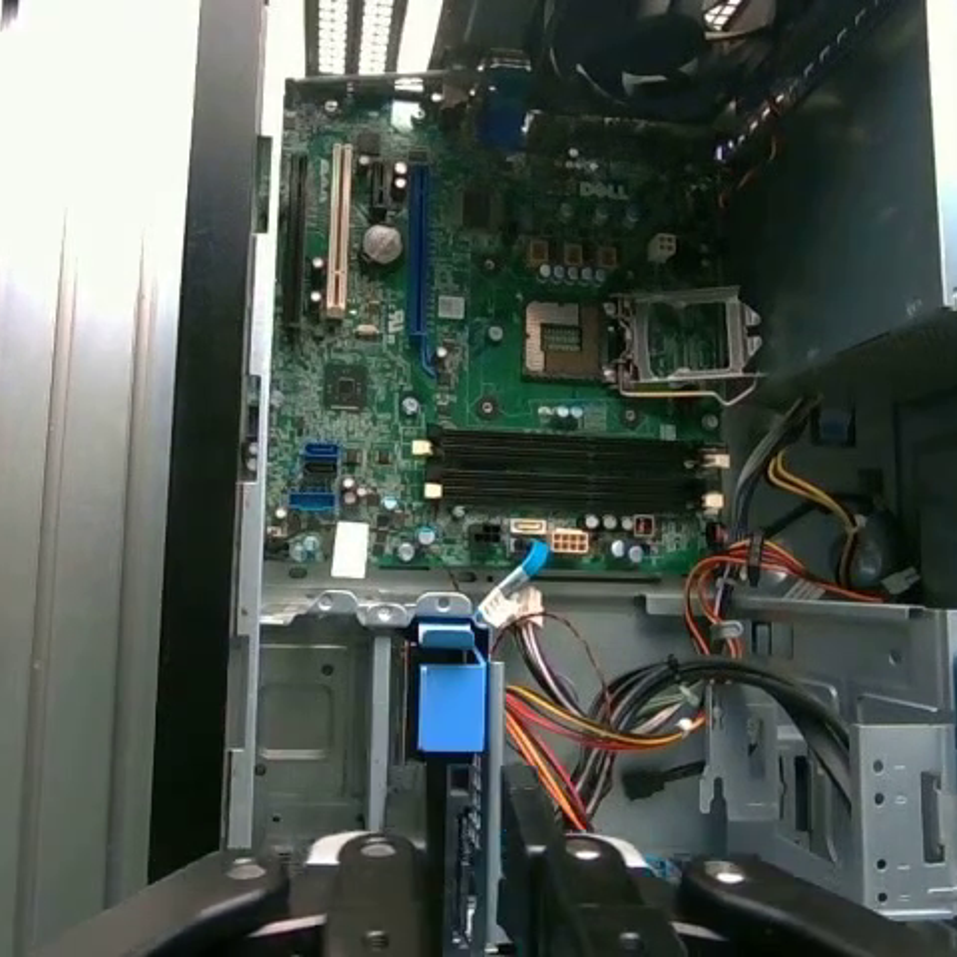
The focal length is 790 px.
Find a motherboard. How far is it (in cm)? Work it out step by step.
Position in the image: (511, 337)
Edges: (500, 566), (526, 116)
Size in pixels = √((526 - 500)² + (566 - 116)²) = 451 px
Actual size ≈ 23.5 cm
Distance = focal length × actual size / size in pixels = 790 × 23.5 / 451 = 41.2 cm
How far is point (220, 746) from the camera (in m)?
0.214
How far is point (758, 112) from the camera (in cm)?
38.5
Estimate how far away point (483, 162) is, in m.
0.409
